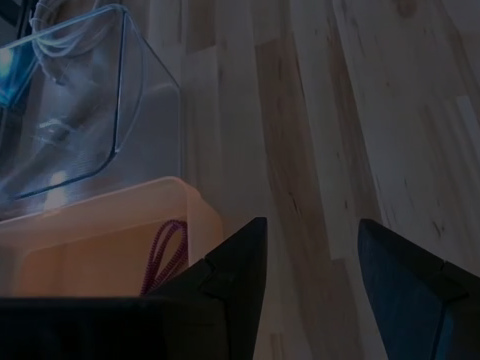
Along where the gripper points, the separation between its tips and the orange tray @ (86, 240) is 188 mm.
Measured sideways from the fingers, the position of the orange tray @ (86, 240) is 214 mm left.
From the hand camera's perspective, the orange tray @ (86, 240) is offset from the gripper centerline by 109 mm down.
